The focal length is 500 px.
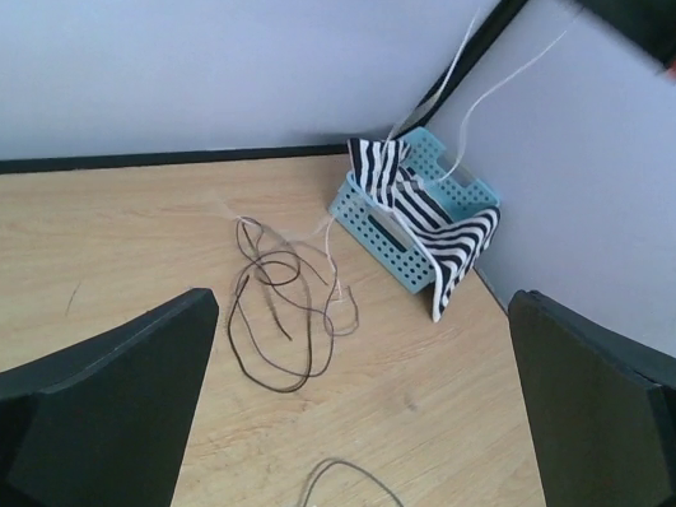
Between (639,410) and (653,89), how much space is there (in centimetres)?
80.2

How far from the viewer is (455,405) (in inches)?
26.96

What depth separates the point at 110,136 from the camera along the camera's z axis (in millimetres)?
648

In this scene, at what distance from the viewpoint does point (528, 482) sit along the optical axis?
0.669m

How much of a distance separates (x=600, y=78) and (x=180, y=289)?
2.277 ft

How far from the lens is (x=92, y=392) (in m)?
0.085

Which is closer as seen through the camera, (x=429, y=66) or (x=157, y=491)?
(x=157, y=491)

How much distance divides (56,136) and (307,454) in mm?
473

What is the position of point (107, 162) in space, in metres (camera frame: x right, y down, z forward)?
(-0.301, -0.119, 0.660)

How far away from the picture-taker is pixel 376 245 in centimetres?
76.2

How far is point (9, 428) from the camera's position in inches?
2.61

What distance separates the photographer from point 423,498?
0.579 m

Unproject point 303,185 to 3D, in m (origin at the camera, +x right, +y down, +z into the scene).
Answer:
(-0.054, -0.109, 0.795)

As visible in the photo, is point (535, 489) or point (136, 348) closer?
point (136, 348)

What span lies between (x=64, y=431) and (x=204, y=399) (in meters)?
0.474

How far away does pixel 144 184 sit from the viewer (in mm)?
646

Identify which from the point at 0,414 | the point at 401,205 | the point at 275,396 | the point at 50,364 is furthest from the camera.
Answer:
the point at 401,205

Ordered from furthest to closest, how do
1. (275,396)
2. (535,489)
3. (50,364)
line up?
(535,489) → (275,396) → (50,364)

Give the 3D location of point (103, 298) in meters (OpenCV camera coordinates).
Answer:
(-0.246, 0.047, 0.534)

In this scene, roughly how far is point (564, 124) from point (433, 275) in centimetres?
35.1

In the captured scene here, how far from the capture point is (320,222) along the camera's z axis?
76.7 centimetres

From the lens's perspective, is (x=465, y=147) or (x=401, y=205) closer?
(x=401, y=205)

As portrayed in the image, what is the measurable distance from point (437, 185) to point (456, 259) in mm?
259
